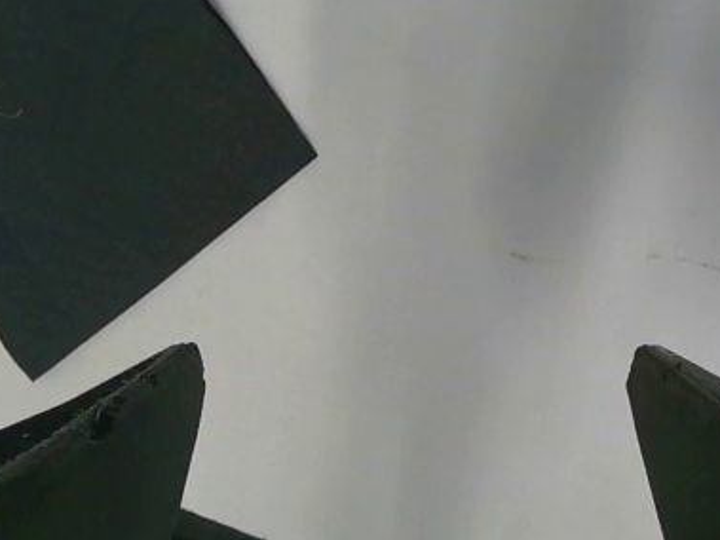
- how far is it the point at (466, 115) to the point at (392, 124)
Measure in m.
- 0.028 meters
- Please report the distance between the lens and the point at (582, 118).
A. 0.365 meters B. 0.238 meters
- B
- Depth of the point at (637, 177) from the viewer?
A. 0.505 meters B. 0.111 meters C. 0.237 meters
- C
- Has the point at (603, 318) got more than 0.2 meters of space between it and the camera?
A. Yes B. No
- A
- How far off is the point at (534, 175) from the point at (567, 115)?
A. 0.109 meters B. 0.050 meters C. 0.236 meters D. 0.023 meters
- D
